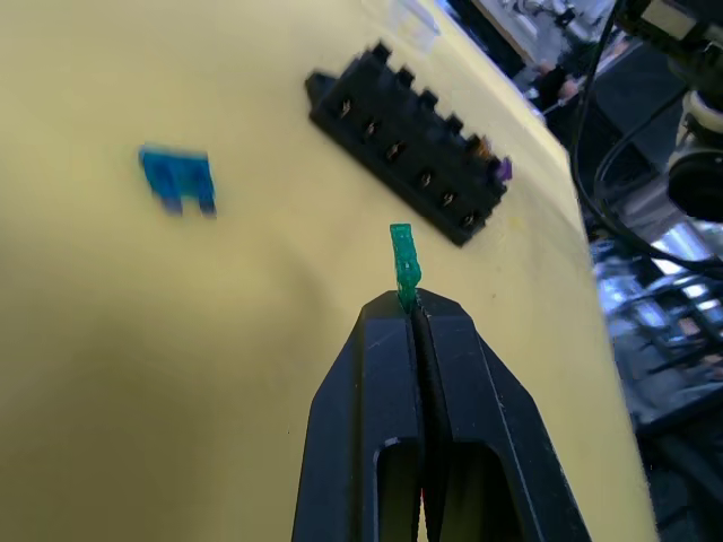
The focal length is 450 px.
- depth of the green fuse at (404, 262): 11 centimetres
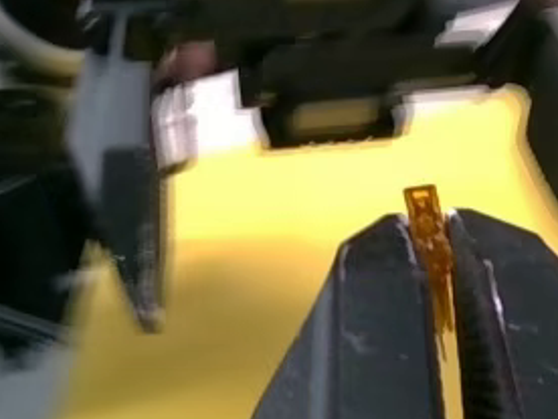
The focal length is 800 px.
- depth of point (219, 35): 18 centimetres
